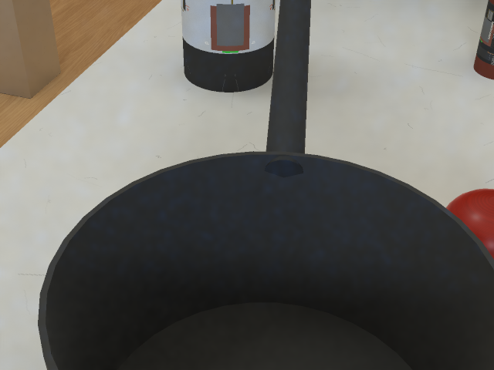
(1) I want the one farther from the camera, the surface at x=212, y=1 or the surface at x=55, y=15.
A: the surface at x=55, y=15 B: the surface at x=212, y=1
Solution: A: the surface at x=55, y=15
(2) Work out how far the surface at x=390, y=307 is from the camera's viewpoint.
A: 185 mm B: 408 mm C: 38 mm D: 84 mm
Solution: B: 408 mm
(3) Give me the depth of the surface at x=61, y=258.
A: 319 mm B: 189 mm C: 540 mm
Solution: A: 319 mm
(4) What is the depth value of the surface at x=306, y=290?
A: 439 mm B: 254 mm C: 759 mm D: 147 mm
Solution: A: 439 mm
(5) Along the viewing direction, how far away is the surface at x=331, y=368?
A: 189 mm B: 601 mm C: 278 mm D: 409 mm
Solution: D: 409 mm
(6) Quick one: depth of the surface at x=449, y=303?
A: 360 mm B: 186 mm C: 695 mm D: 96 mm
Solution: A: 360 mm
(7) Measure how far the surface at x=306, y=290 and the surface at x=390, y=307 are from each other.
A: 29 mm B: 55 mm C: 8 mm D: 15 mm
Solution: B: 55 mm
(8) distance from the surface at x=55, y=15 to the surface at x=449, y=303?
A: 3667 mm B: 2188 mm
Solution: B: 2188 mm
